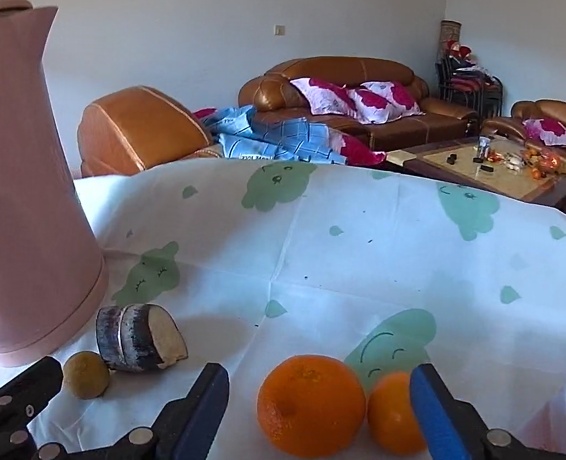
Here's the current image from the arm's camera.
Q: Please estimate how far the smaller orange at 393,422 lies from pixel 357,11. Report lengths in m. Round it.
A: 3.53 metres
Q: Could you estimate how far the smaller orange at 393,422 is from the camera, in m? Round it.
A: 0.12 metres
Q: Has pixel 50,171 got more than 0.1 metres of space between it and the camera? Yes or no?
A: Yes
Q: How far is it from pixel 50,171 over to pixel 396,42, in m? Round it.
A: 3.87 metres
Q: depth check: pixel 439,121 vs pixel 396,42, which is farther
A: Pixel 396,42
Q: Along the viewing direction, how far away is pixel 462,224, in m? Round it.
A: 0.19 metres
